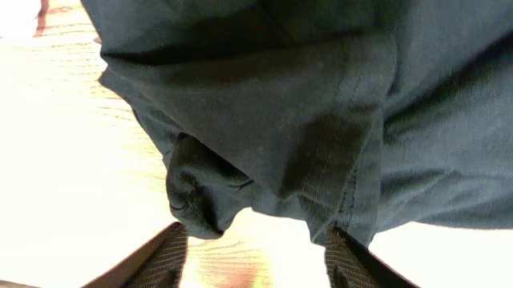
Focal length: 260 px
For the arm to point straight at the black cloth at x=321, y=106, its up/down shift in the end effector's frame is 3.0cm up.
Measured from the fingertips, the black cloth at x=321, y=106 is 7.5cm away.
